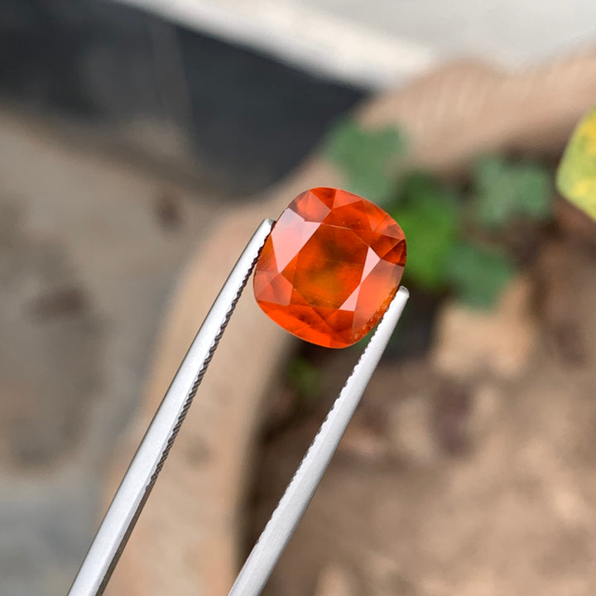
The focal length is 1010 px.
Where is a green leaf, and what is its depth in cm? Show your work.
Location: (427, 230)
Endpoints: (425, 179), (430, 290)
Span in pixels = √((430 − 425)² + (290 − 179)²) = 111 px
Actual span ≈ 2.6 cm
Distance = focal length × actual span ÷ span in pixels = 1010 × 2.6 ÷ 111 = 23.7 cm
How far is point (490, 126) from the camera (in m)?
0.230
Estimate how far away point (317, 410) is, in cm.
26.0
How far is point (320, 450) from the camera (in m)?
0.138
